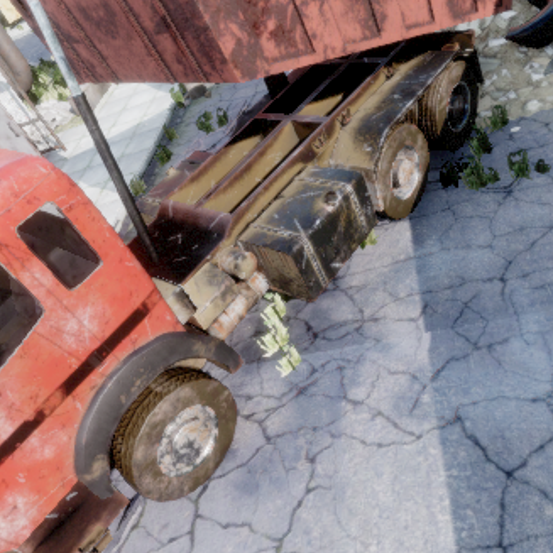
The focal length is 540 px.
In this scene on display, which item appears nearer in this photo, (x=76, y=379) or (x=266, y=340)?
(x=76, y=379)

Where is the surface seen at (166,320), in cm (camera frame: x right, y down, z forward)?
(-96, 38, 480)

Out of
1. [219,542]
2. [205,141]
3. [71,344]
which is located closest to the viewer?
[71,344]

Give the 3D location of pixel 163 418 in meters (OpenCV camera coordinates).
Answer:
(-1.05, 1.32, 5.14)

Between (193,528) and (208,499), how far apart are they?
0.30m

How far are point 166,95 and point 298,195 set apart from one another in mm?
10289

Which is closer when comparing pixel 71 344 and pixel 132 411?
pixel 71 344

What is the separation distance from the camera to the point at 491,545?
4.37 m

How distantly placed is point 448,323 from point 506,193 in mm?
2288

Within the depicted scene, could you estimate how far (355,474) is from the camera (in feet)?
17.2

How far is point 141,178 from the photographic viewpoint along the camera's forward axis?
11.8m

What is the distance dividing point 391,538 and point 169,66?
4.74m

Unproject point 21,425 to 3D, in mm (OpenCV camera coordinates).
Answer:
(-1869, 1090, 4079)

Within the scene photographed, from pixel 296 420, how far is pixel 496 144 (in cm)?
510

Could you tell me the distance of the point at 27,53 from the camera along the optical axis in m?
27.5

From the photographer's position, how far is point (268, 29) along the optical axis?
4.75 metres

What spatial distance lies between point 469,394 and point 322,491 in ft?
5.67

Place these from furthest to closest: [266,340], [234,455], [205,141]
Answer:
[205,141] → [266,340] → [234,455]

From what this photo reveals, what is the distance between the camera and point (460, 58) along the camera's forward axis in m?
7.92

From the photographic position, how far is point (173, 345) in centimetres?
484

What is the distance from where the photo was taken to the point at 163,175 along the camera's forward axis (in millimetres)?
11557

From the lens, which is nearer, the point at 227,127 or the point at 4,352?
the point at 4,352

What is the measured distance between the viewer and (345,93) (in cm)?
789
